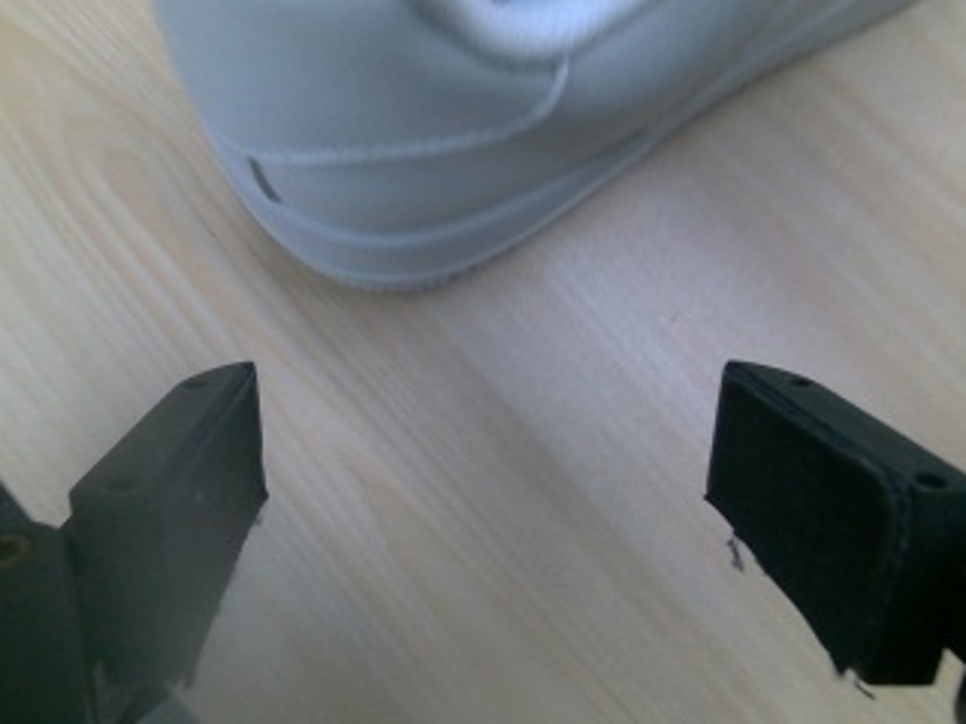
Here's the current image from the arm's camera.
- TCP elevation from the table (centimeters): 5
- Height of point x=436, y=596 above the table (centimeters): 0
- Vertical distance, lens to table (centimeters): 16
